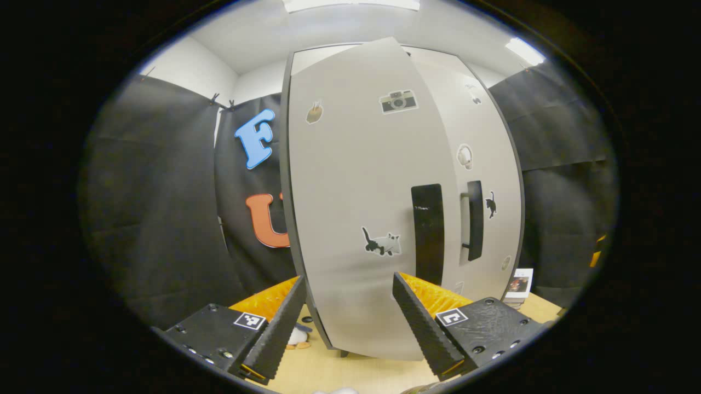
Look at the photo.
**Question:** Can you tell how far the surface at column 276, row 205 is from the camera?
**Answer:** It's 85.5cm away.

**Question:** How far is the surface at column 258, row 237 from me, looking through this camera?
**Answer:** Somewhere near 83.9cm.

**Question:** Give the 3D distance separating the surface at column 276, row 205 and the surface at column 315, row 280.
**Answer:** Roughly 68.0cm in a straight line.

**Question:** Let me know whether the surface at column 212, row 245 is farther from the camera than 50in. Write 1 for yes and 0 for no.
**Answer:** 0

